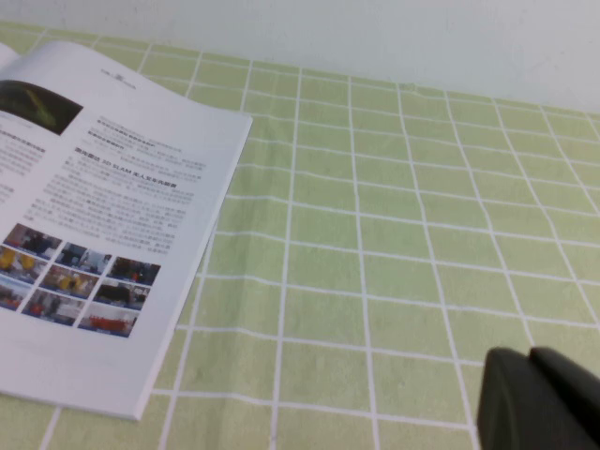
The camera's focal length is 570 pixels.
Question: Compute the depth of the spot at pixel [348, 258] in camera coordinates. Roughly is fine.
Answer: About 36 centimeters.

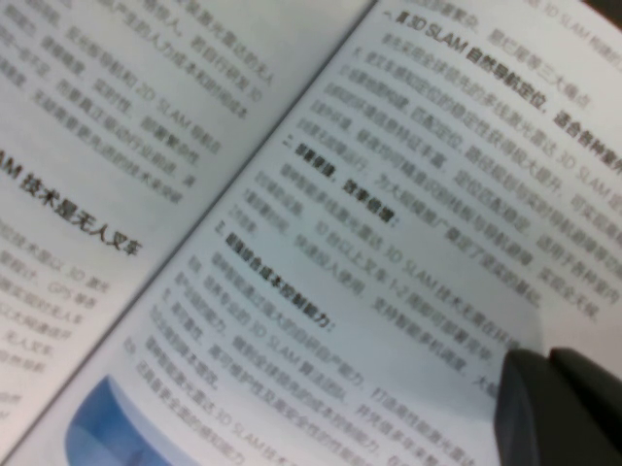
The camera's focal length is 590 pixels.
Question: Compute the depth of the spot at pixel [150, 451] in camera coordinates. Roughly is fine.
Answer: About 13 centimeters.

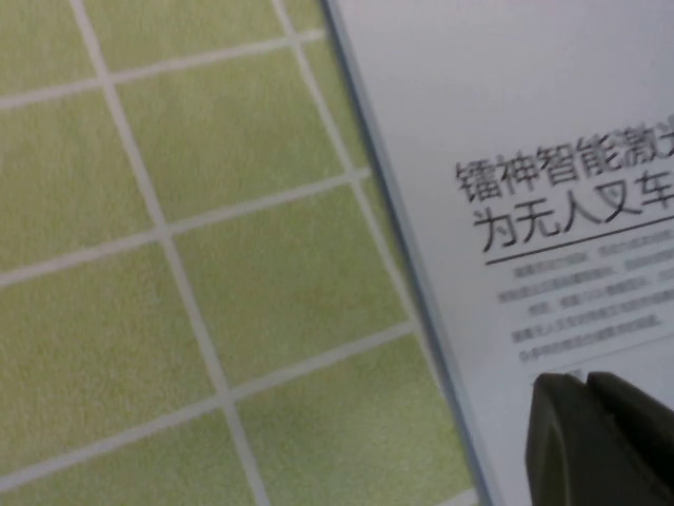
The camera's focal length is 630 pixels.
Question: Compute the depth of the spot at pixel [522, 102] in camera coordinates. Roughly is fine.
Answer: About 20 centimeters.

